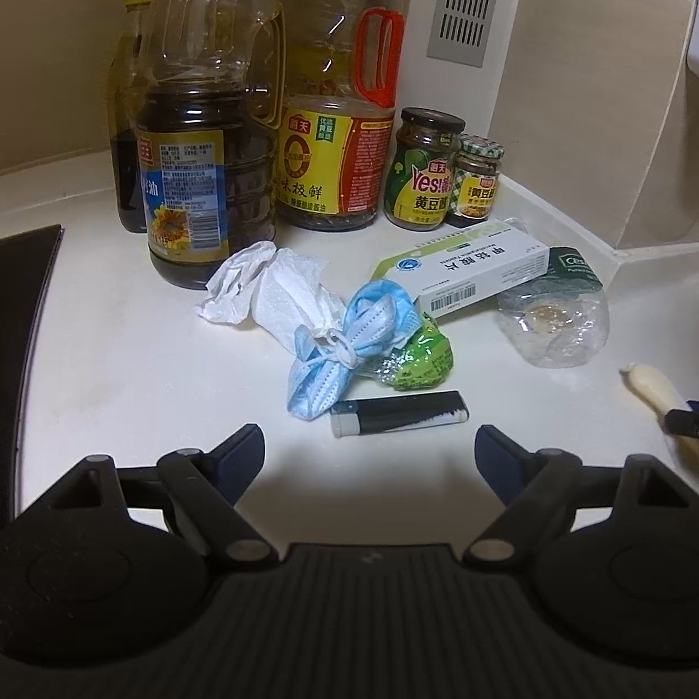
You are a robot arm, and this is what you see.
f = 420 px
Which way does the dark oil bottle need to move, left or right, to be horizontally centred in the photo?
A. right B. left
A.
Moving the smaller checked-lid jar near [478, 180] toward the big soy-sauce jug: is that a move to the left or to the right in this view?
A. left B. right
A.
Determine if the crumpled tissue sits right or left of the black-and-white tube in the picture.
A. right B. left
B.
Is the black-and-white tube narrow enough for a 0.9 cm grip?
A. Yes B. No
B.
